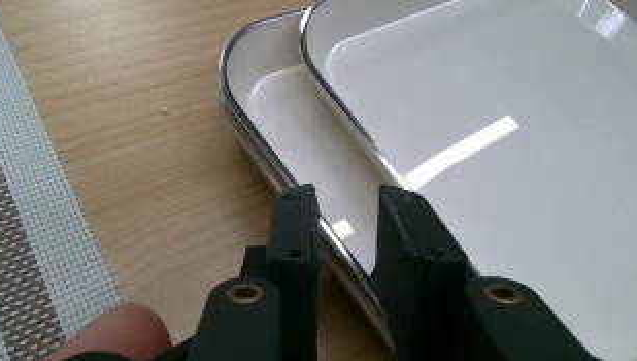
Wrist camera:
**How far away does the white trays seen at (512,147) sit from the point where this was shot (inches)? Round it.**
7 in

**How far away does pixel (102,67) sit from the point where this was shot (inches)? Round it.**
6 in

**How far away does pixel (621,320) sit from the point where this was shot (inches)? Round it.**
5 in

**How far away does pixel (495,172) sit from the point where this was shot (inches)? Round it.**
6 in

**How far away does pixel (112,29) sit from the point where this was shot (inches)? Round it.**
6 in

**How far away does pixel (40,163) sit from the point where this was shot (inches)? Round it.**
5 in

